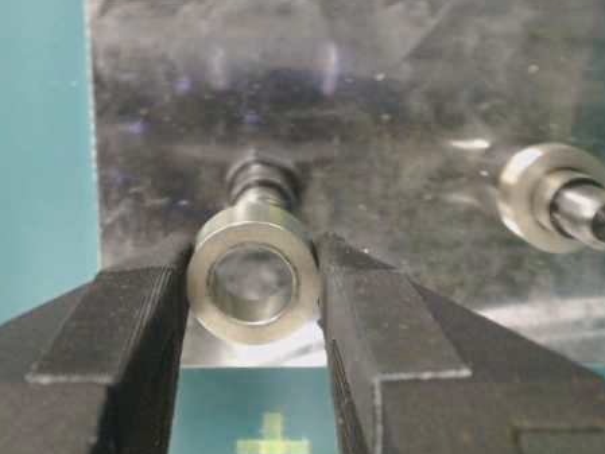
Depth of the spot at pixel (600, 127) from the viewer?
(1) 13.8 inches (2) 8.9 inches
2
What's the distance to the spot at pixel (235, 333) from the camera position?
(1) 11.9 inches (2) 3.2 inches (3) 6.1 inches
3
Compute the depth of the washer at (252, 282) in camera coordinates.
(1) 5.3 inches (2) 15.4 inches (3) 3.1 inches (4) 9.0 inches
4
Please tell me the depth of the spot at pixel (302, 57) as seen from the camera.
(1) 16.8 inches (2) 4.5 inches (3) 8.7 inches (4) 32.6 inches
3
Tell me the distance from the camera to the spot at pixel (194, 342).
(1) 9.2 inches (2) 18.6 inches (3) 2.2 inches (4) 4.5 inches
1
